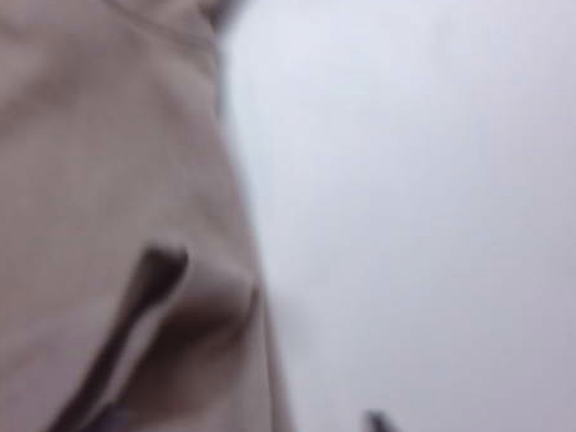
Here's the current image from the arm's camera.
From this vantage point, how far off is the spot at pixel (298, 427)? [cm] Spell it out.
Nineteen centimetres
Distance from the spot at pixel (94, 341) to the spot at pixel (540, 379)? [cm] Spell it out.
Fourteen centimetres
Checking: how far is the spot at pixel (404, 411) from the spot at pixel (298, 427)? [cm] Spell it out.
Three centimetres
Estimate the distance from the camera to the spot at pixel (353, 65). [cm] Spell it out.
Nineteen centimetres
Assess if the spot at pixel (94, 341) is at a larger distance from the camera than the spot at pixel (540, 379).
Yes
